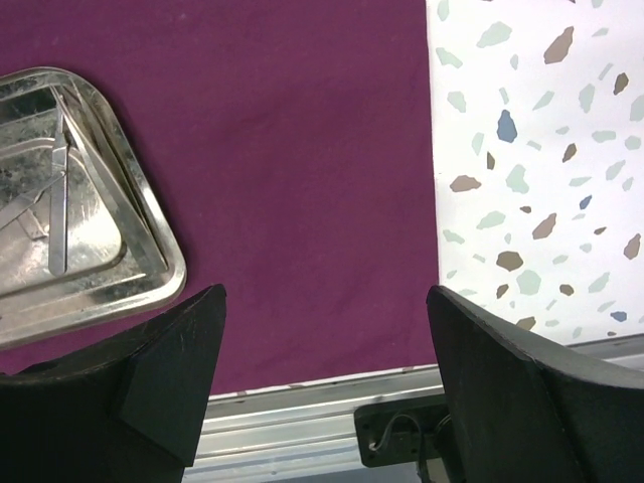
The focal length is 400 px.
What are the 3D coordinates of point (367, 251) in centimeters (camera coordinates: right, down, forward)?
(2.7, 0.2, 28.5)

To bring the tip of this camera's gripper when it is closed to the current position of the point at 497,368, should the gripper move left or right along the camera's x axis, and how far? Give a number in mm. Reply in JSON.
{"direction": "right", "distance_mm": 39}

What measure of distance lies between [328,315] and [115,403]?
0.781 ft

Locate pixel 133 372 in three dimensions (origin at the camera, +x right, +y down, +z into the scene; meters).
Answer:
(-0.039, 0.025, 0.078)

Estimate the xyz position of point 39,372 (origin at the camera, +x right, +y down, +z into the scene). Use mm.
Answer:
(-50, 22, 68)

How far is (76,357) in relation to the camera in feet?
0.263

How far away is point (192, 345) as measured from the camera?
0.112 metres

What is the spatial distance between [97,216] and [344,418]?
259mm

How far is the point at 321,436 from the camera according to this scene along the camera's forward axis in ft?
1.184

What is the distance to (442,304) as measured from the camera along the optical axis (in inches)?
5.10

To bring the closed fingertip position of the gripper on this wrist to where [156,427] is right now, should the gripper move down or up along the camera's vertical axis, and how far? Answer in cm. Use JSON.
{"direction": "down", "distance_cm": 2.3}

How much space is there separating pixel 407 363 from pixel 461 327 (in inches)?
9.19

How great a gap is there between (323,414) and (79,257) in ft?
0.766

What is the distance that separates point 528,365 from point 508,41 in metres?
0.227

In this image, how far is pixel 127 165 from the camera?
0.813ft

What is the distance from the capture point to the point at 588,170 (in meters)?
0.270

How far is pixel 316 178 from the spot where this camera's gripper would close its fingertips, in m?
0.129

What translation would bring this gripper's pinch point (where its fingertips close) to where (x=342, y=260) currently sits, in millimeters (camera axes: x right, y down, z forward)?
(11, -9, 137)

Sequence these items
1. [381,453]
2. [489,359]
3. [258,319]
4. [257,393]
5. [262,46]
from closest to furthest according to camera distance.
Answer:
[489,359] → [262,46] → [258,319] → [257,393] → [381,453]

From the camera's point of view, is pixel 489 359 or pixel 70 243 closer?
pixel 489 359

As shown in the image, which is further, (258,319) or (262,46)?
(258,319)

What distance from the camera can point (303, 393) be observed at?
1.120 ft

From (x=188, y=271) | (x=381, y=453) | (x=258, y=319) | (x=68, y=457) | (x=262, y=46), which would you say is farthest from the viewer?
(x=381, y=453)

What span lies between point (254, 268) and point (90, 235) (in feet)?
0.372

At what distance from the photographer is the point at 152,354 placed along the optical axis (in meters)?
0.087

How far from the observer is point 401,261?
29.0 cm

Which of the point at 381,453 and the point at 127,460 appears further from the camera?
the point at 381,453
